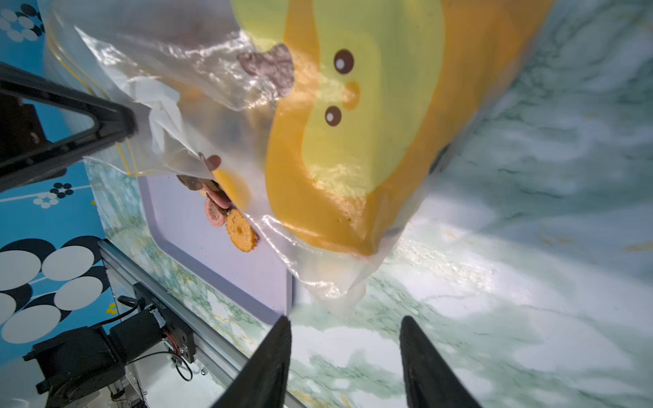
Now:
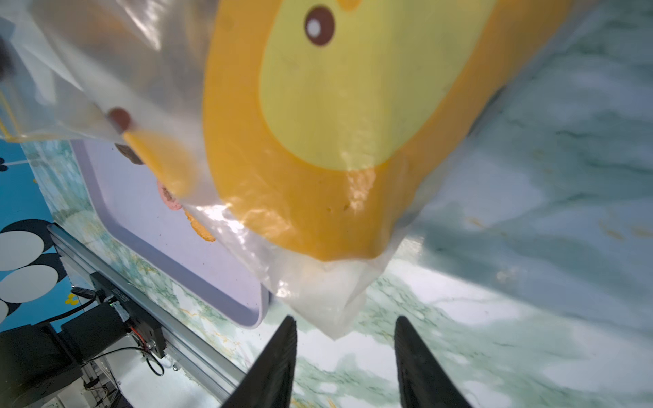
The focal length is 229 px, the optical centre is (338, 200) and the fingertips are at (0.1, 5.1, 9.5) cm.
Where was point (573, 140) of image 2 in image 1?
[509, 175]
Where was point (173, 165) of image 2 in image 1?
[239, 190]
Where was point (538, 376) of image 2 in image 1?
[510, 360]
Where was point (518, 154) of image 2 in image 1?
[474, 184]
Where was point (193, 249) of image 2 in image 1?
[230, 259]
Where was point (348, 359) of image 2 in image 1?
[358, 354]
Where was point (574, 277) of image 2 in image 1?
[526, 276]
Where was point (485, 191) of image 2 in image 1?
[455, 211]
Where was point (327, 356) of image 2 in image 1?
[340, 353]
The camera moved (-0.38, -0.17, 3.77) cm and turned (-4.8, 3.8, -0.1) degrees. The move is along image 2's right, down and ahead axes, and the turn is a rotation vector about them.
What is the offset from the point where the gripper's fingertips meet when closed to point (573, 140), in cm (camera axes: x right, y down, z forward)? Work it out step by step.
Same point in image 1: (509, 175)
Lens distortion: small
Corrected for the turn = (509, 175) rotated by (4.8, -3.8, 0.1) degrees = (488, 157)
Disparity in x = 488 - 573 = -85 px
Pixels from centre = 488 - 338 = 150 px
Depth = (focal length * move right - pixels from centre * move ahead) / disparity = (229 * (-0.38) - 150 * 3.77) / (-85) = (-87.02 - 565.5) / (-85) = -652.52 / (-85) = 7.7 cm
Right of the camera = (x - centre x) * depth / focal length = (573 - 338) * 7.7 / 229 = 7.9 cm
Down from the camera = (y - centre y) * depth / focal length = (140 - 200) * 7.7 / 229 = -2.0 cm
From the fingertips = (right, down, depth) - fingertips = (7.9, -2.0, 7.7) - (0.1, 5.1, 9.5) = (7.8, -7.1, -1.8) cm
Between the fingers? no
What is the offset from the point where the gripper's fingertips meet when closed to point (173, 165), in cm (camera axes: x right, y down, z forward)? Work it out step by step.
Same point in image 1: (239, 190)
Lens distortion: small
Corrected for the turn = (239, 190) rotated by (4.8, -3.8, 0.1) degrees = (220, 170)
Disparity in x = 220 - 173 = 47 px
Pixels from centre = 220 - 338 = -118 px
Depth = (focal length * move right - pixels from centre * move ahead) / disparity = (229 * (-0.38) - (-118) * 3.77) / 47 = (-87.02 - (-444.86)) / 47 = 357.84 / 47 = 7.6 cm
Right of the camera = (x - centre x) * depth / focal length = (173 - 338) * 7.6 / 229 = -5.5 cm
Down from the camera = (y - centre y) * depth / focal length = (165 - 200) * 7.6 / 229 = -1.2 cm
From the fingertips = (right, down, depth) - fingertips = (-5.5, -1.2, 7.6) - (0.1, 5.1, 9.5) = (-5.6, -6.3, -1.9) cm
Between the fingers? no
